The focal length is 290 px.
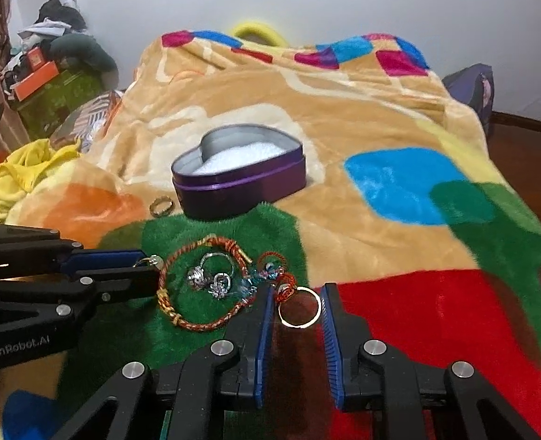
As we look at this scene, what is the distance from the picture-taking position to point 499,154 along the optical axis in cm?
107.8

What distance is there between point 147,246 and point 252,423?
0.470ft

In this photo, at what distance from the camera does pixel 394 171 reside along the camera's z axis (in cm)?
22.0

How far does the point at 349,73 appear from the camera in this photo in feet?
1.937

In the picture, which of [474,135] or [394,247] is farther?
[474,135]

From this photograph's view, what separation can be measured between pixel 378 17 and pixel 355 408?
58.96 inches

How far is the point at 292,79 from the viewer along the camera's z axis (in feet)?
1.199

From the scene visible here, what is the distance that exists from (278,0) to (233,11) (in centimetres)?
23.1

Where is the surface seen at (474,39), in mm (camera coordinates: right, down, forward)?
(1006, -925, 970)

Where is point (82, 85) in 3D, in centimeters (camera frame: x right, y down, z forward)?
(-116.3, -80.5, 134.7)

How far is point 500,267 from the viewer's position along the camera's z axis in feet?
0.459

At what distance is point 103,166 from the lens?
0.945 ft

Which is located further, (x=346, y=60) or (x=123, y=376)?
(x=346, y=60)

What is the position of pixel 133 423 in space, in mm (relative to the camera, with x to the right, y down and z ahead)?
(-33, 46, 49)

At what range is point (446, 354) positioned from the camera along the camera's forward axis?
10.9 centimetres

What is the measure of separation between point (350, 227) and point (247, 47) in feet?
2.287

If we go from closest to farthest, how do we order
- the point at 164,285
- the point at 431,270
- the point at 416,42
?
the point at 431,270 → the point at 164,285 → the point at 416,42

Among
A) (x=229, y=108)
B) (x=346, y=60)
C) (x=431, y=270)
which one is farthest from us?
(x=346, y=60)

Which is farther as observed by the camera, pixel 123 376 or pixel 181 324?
pixel 181 324

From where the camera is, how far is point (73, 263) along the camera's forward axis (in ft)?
0.465

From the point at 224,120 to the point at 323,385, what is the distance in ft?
0.985

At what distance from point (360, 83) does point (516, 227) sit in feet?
1.608

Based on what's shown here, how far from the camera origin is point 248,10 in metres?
1.153
